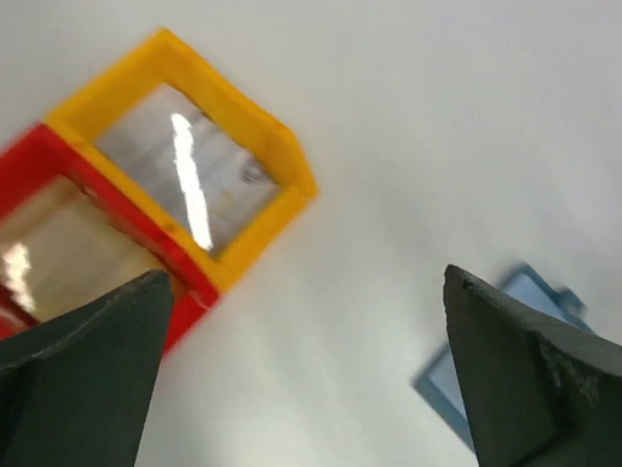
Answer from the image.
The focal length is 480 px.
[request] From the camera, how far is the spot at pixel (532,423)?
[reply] 9.0 cm
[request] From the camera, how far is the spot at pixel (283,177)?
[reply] 39.8 cm
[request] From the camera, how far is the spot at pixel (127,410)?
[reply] 11.3 cm
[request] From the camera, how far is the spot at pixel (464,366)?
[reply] 12.8 cm
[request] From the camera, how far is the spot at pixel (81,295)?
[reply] 35.6 cm
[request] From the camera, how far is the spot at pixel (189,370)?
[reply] 38.1 cm
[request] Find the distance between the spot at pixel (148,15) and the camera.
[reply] 45.6 cm
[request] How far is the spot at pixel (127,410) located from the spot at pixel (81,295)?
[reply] 27.5 cm
